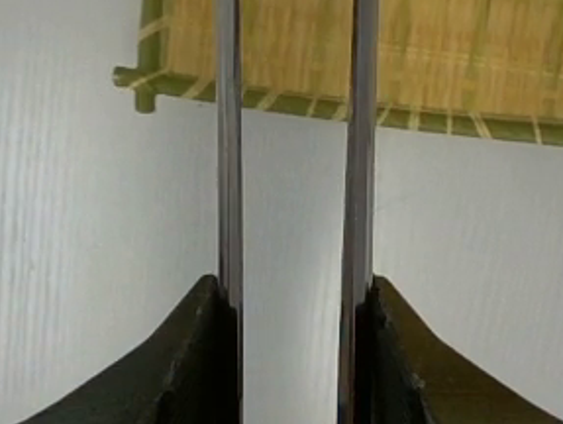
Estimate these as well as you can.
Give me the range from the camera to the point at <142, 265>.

about 14.7 in

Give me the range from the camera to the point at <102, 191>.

about 14.4 in

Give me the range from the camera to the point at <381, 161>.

about 14.0 in

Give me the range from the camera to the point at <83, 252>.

about 14.7 in

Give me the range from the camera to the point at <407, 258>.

about 14.5 in

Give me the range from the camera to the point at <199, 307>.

about 5.0 in

